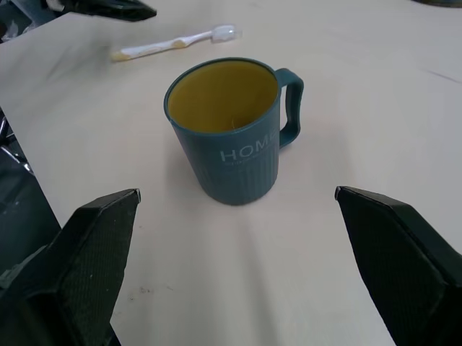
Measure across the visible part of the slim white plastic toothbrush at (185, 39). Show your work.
Real size ~ 18.3 cm
Opposite edges: (111, 54), (236, 30)
Size in pixels = sqrt((236 - 111)**2 + (54 - 30)**2) = 127 px
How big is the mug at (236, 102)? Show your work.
Real size ~ 10.6 cm
Opposite edges: (215, 59), (275, 180)
Size in pixels = sqrt((275 - 215)**2 + (180 - 59)**2) = 135 px
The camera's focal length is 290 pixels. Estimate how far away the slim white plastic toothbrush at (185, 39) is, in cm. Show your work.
Distance from the camera = focal length * real size / size in pixels = 290 * 18.3 / 127 = 41.8 cm
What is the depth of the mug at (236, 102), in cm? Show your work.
Distance from the camera = focal length * real size / size in pixels = 290 * 10.6 / 135 = 22.8 cm
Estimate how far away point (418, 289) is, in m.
0.06
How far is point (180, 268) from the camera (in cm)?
21.9
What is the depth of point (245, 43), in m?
0.40
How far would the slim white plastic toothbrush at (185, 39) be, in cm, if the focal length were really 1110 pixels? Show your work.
Distance from the camera = focal length * real size / size in pixels = 1110 * 18.3 / 127 = 159.9 cm
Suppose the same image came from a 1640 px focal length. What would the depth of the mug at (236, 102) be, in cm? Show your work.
Distance from the camera = focal length * real size / size in pixels = 1640 * 10.6 / 135 = 128.8 cm
